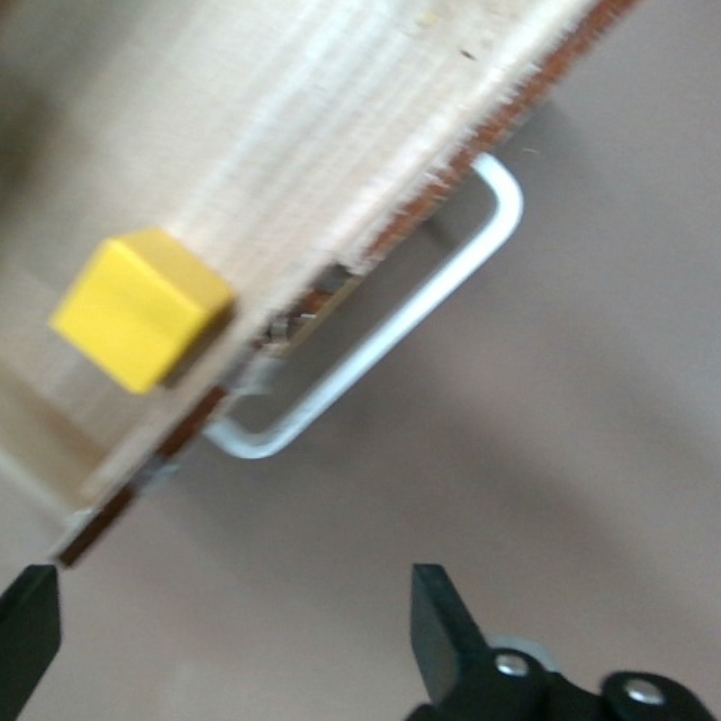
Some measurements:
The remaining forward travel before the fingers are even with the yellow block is 3.4 inches.
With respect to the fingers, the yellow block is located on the left.
